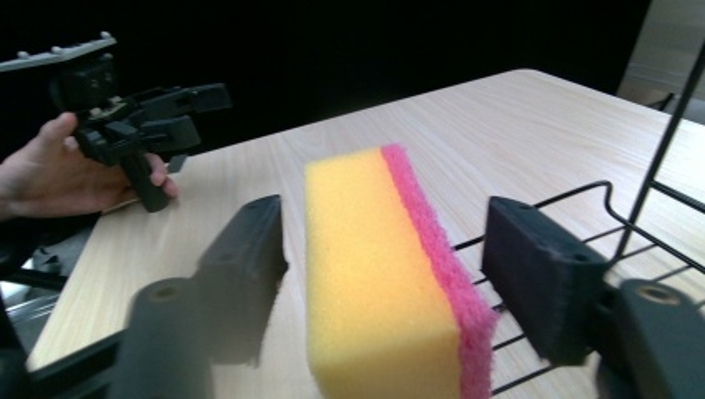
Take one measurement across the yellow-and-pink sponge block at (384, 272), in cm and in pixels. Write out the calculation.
True size: about 3.0 cm
Edges: (306, 273), (464, 271)
Size in pixels = sqrt((464 - 306)^2 + (273 - 271)^2) = 158 px
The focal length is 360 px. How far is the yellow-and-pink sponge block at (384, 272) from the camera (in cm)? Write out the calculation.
Distance = focal length * true size / size in pixels = 360 * 3.0 / 158 = 6.8 cm
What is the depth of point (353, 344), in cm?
5.8
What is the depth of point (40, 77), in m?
0.29
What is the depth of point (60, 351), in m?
0.25
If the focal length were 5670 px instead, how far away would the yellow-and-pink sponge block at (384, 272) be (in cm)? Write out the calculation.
Distance = focal length * true size / size in pixels = 5670 * 3.0 / 158 = 107.7 cm
